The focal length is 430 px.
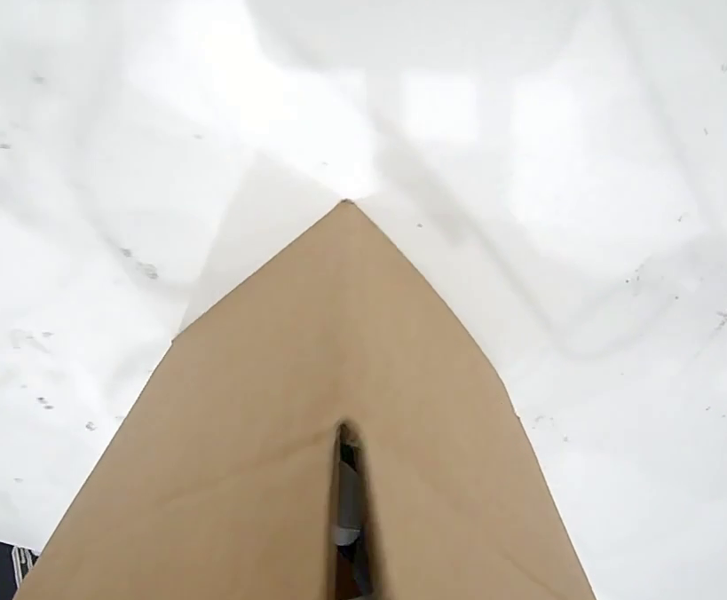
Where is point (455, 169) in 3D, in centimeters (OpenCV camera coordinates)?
(2.1, -3.2, 11.1)

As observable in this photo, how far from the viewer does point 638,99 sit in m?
0.101

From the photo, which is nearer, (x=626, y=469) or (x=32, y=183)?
(x=32, y=183)

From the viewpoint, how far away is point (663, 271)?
0.413 feet

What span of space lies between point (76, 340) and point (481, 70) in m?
0.153

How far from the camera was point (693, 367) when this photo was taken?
145 mm

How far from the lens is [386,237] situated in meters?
0.118

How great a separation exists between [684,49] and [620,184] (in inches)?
1.21

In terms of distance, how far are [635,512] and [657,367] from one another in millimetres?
92

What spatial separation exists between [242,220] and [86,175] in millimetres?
43

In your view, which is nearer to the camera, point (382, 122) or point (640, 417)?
point (382, 122)

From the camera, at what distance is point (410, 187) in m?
0.114

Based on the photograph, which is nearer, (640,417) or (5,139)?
(5,139)

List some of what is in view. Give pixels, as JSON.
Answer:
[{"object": "carton", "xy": [213, 540]}]

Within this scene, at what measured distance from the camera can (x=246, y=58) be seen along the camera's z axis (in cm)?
9.7

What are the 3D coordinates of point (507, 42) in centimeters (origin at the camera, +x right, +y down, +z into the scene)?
(3.0, -5.5, 9.5)

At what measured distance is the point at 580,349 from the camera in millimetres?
142

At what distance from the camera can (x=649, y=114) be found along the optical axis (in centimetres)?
10.3
